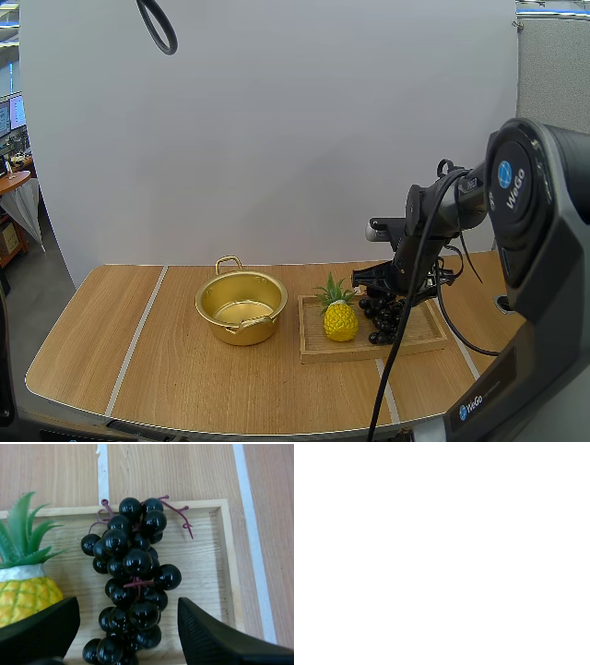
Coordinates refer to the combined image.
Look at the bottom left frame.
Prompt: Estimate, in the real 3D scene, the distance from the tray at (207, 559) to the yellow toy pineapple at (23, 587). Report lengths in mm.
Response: The distance is about 165 millimeters.

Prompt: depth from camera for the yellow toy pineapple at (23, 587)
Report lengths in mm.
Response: About 132 millimeters from the camera.

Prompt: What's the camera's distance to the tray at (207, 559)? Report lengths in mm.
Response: Estimated at 185 millimeters.

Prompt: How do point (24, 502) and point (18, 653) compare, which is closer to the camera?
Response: Looks like point (18, 653).

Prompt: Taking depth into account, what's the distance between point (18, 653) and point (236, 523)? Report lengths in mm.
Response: Around 211 millimeters.

